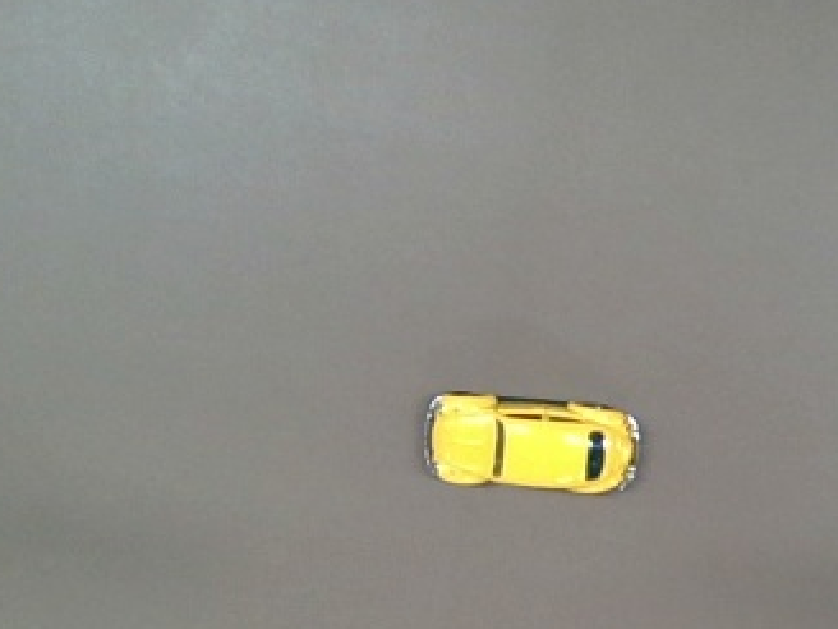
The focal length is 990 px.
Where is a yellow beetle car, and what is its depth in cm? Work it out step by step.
Location: (486, 441)
Opposite edges: (424, 436), (638, 450)
Apparent size = sqrt((638 - 424)^2 + (450 - 436)^2) = 214 px
True size: about 11.2 cm
Depth = focal length * true size / apparent size = 990 * 11.2 / 214 = 51.8 cm
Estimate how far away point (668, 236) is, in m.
0.52
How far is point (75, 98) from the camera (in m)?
0.52
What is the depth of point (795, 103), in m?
0.50
